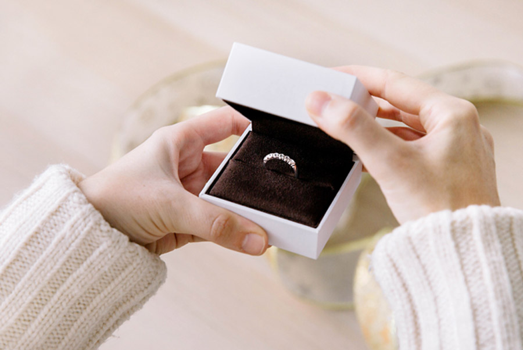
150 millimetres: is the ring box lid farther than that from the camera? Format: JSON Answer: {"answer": true}
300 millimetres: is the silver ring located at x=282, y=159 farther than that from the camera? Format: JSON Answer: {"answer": true}
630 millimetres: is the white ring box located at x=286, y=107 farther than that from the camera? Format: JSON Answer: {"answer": false}
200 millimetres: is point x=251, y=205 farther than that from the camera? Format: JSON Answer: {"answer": true}
